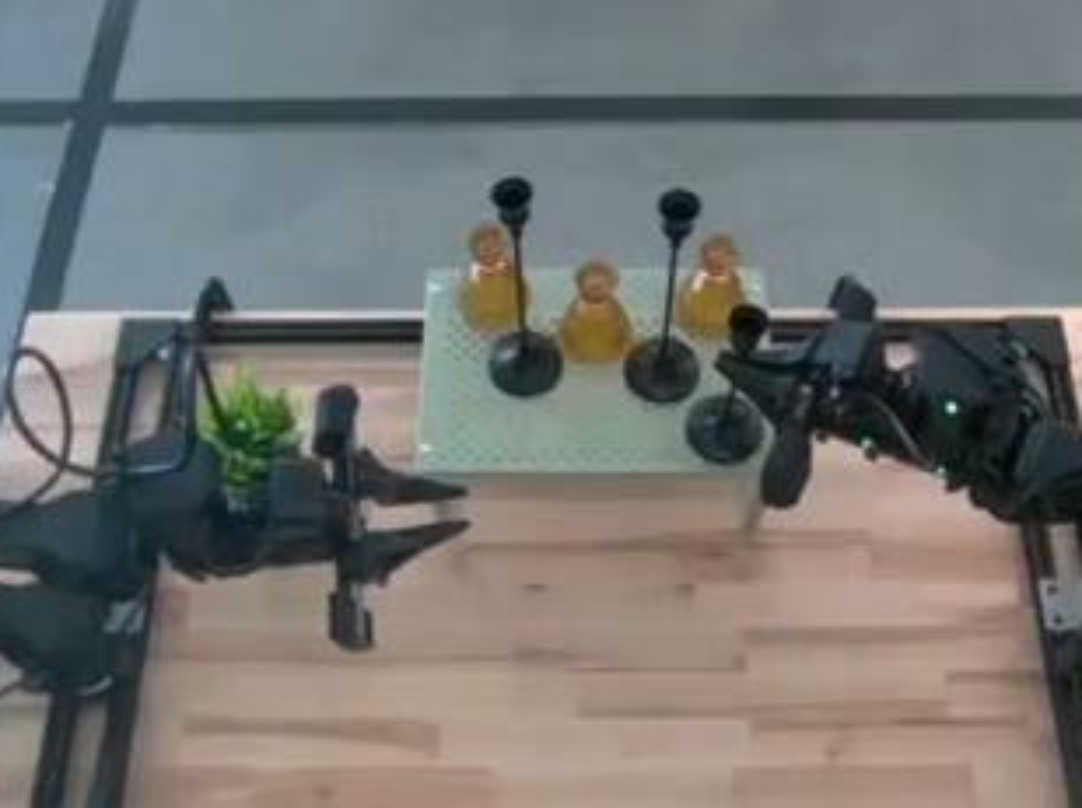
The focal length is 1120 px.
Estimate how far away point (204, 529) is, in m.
0.73
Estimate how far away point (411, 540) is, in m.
0.78
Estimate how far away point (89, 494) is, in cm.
77.7
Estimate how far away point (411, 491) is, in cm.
79.1
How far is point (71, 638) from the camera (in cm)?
90.2
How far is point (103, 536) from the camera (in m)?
0.77
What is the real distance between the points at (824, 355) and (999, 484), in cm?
15.7
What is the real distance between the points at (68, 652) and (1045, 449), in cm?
77.1
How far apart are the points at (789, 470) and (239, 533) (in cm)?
39.8
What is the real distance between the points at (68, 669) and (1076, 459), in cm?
79.6
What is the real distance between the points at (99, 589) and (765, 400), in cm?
52.0
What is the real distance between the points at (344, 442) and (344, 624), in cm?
14.1
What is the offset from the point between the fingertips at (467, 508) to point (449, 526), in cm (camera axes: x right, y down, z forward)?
-1.1, 1.2, -1.1
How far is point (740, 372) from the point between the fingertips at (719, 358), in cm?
2.7
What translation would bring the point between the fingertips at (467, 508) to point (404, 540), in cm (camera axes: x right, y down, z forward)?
-4.2, 2.2, -1.9
